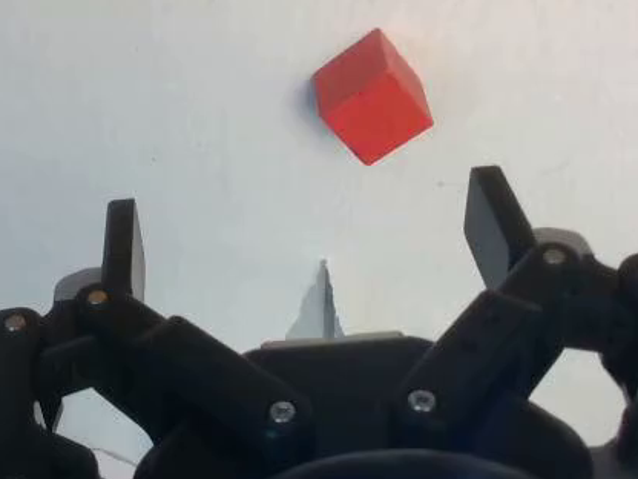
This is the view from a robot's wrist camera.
the red cube width: 61 millimetres
range to the red cube: 548 millimetres
